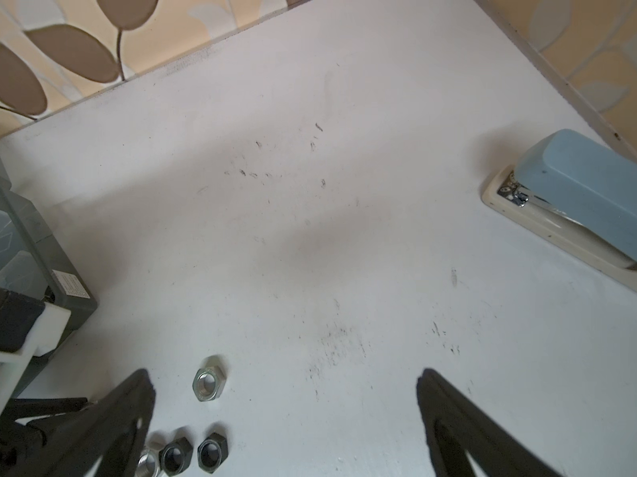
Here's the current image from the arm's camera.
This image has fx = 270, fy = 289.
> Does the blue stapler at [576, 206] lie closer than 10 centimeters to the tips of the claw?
No.
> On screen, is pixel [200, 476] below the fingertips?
Yes.
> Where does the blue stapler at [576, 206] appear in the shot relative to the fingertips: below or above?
Above.
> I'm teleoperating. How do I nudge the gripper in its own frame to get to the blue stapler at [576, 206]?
20.0 centimeters right, 2.2 centimeters up, 11.1 centimeters forward.
